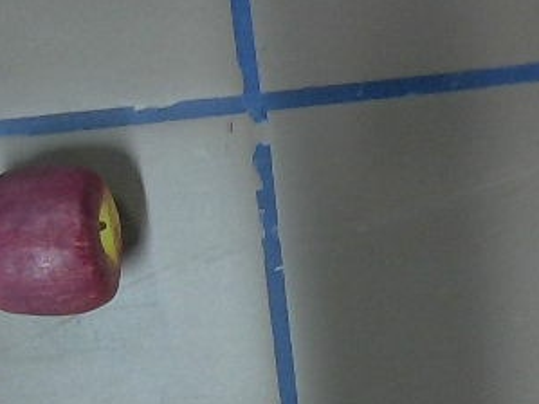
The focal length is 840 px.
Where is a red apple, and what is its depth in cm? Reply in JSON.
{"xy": [42, 224], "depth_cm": 38.5}
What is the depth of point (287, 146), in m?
0.44
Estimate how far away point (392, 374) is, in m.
0.47
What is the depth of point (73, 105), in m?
0.44
